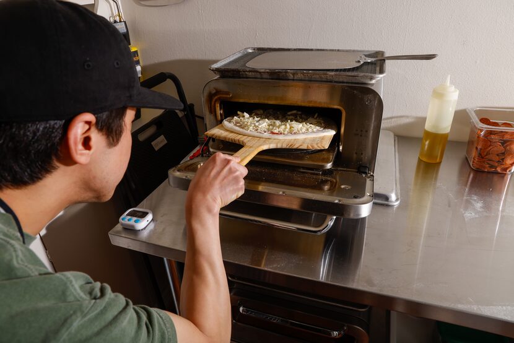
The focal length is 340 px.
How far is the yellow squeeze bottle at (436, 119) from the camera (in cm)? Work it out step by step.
Edges: (449, 75), (427, 162)
Physical size ≈ 30.9 cm
Size in pixels = √((449 - 427)² + (162 - 75)²) = 90 px
Depth = focal length · physical size / size in pixels = 340 · 30.9 / 90 = 116.7 cm
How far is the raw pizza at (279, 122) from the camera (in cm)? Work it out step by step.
Edges: (221, 124), (334, 126)
Physical size ≈ 33.5 cm
Size in pixels = √((334 - 221)² + (126 - 124)²) = 113 px
Depth = focal length · physical size / size in pixels = 340 · 33.5 / 113 = 100.8 cm
